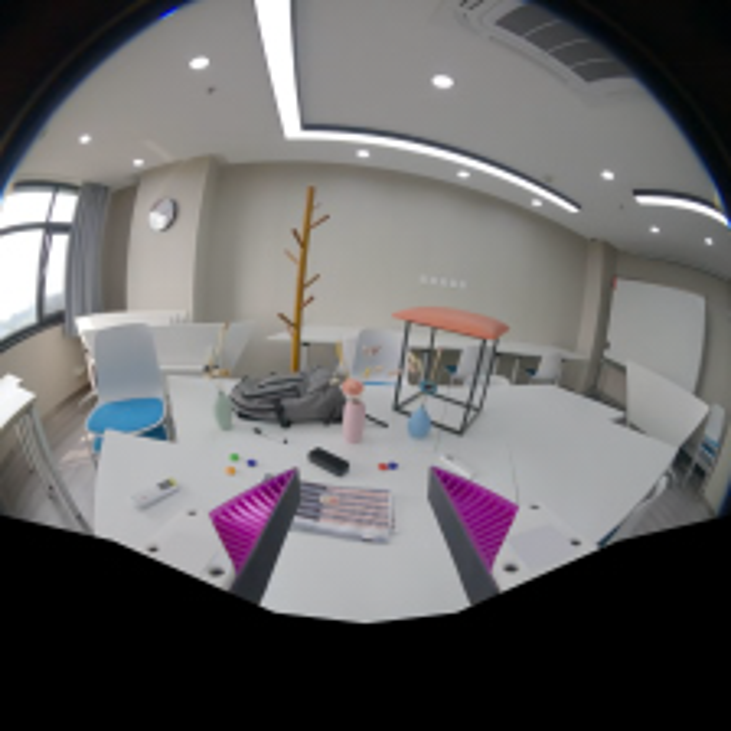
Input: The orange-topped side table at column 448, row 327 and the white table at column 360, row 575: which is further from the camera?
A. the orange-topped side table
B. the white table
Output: A.
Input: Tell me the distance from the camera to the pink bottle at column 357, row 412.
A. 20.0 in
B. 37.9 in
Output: B.
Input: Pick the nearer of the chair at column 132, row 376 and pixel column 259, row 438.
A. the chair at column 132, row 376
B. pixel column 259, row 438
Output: B.
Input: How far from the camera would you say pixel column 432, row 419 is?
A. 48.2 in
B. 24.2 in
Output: A.
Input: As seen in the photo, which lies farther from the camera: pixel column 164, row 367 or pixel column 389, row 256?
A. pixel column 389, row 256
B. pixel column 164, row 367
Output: A.
